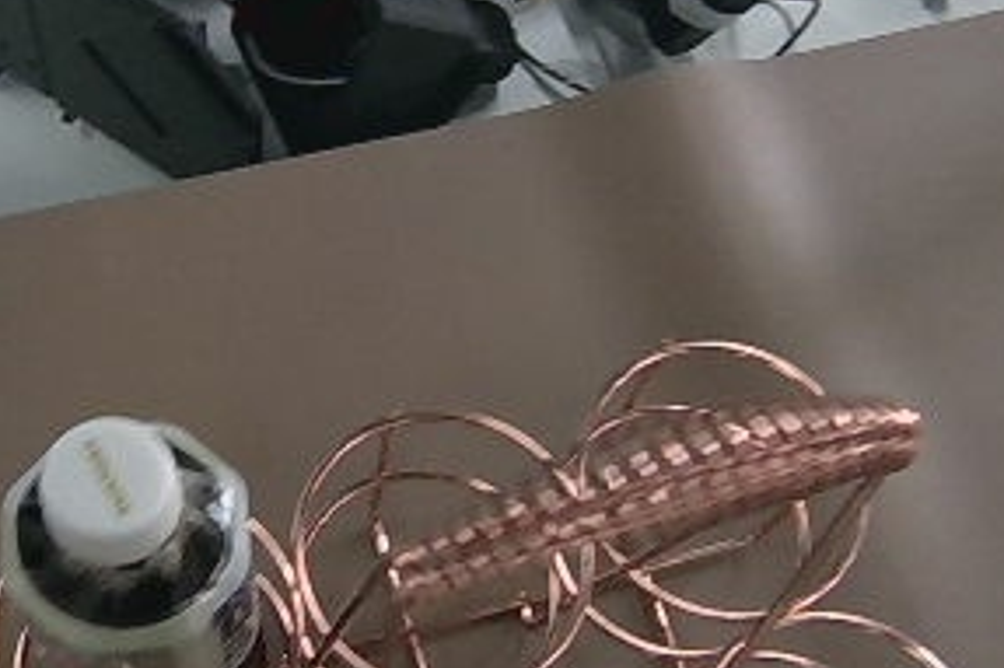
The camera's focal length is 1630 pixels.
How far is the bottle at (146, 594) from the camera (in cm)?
37.7
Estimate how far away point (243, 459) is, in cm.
58.6
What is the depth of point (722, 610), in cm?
58.1
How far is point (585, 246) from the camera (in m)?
0.631
